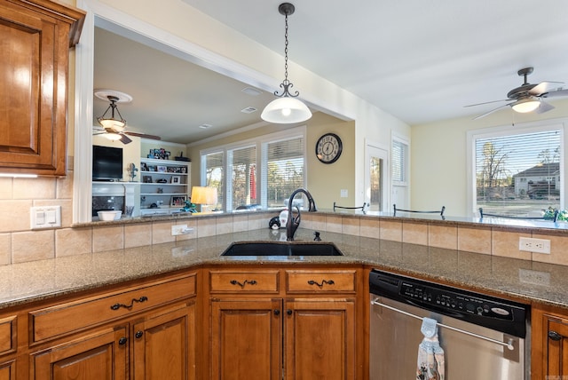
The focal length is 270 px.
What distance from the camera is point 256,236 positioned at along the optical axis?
2.10 meters

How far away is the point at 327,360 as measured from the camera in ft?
4.85

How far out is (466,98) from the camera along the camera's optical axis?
153 inches

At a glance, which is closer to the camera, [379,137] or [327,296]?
[327,296]

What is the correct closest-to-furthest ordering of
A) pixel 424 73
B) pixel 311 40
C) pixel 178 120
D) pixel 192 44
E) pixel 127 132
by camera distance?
pixel 192 44 < pixel 311 40 < pixel 424 73 < pixel 127 132 < pixel 178 120

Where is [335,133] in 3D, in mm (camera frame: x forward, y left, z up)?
(4039, -769, 850)

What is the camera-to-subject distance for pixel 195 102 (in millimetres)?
3994

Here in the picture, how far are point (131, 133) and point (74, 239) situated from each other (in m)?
2.81

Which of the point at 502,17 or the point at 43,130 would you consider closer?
the point at 43,130

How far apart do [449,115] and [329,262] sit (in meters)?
4.65

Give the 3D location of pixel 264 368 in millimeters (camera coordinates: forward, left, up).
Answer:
(1472, 105, -977)

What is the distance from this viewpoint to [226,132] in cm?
596

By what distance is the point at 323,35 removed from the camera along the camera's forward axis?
2414mm

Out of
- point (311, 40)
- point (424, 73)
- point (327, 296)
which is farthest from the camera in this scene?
point (424, 73)

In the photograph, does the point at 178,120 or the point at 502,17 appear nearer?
the point at 502,17

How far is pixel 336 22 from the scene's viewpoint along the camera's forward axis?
222cm

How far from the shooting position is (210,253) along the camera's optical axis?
157cm

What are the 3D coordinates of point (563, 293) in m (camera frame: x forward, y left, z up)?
(1.00, -1.04, -0.39)

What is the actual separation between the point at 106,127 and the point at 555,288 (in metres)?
4.37

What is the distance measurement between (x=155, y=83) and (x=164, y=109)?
43.4 inches

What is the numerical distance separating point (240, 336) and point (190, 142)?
21.2ft

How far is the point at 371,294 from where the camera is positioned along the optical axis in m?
1.43

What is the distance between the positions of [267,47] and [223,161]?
391 centimetres
